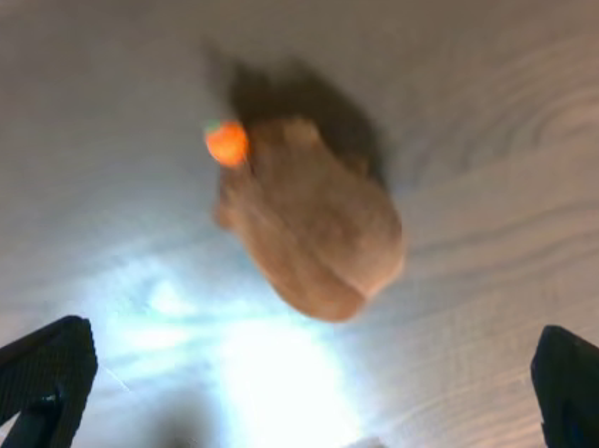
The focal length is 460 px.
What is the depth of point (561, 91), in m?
0.295
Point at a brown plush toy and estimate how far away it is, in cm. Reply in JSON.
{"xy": [305, 209], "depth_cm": 21.9}
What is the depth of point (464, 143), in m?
0.297
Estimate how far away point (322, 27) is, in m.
0.270
